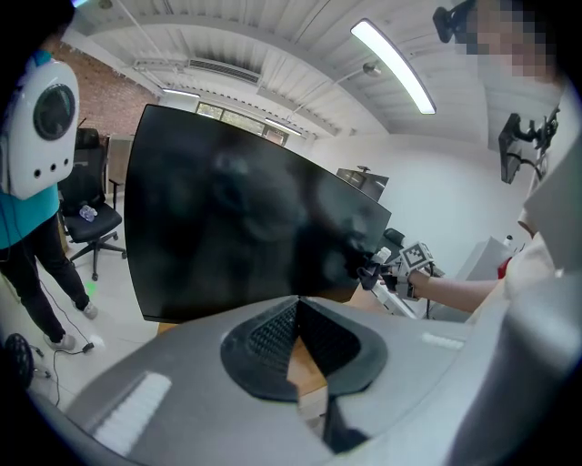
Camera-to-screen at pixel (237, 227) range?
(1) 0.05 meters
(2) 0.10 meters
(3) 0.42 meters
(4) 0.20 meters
4

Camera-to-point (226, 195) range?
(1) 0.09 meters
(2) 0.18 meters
2

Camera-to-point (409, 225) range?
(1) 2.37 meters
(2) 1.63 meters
2

